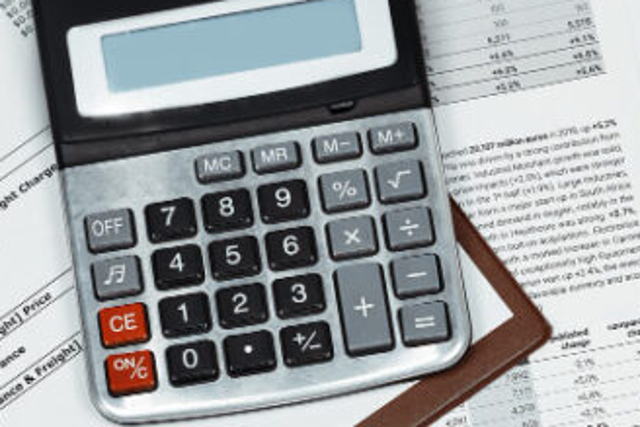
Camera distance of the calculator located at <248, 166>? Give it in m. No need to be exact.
0.70 m.

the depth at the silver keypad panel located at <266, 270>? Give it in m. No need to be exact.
0.69 m.

